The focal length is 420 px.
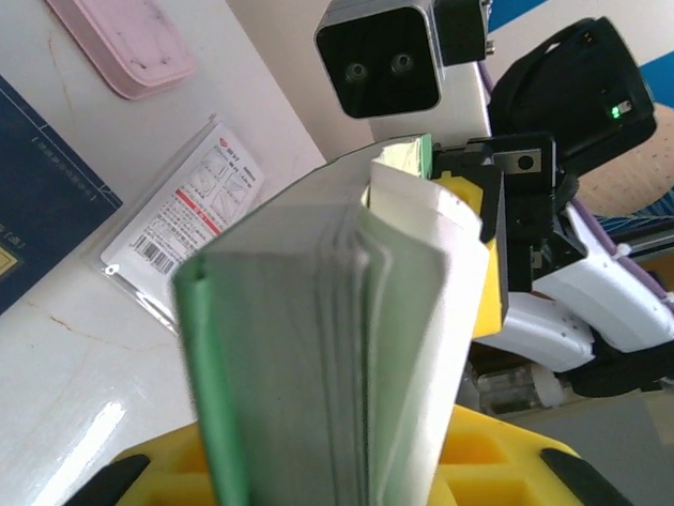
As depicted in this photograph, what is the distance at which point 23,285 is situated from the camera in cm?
22.7

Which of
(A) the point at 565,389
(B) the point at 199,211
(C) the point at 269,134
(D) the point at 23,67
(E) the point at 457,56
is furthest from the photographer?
(A) the point at 565,389

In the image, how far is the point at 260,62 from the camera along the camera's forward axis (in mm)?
551

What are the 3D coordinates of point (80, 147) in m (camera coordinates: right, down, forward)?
(-0.180, -0.075, 0.293)

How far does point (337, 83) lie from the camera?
0.546 ft

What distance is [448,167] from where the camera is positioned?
162 millimetres

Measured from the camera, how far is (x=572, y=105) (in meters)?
0.208

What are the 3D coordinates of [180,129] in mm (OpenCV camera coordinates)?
(-143, -113, 383)

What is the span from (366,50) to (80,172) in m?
0.224

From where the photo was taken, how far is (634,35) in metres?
0.507

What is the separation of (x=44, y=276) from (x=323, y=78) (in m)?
0.473

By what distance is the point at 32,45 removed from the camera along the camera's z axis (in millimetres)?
287

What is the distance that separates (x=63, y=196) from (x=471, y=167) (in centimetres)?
24.8

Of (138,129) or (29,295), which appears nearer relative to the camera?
(29,295)

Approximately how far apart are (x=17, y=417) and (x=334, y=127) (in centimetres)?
53.4

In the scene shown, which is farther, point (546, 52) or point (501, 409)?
point (501, 409)

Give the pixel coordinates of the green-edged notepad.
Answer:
(315,350)

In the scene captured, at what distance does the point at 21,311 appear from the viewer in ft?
0.757
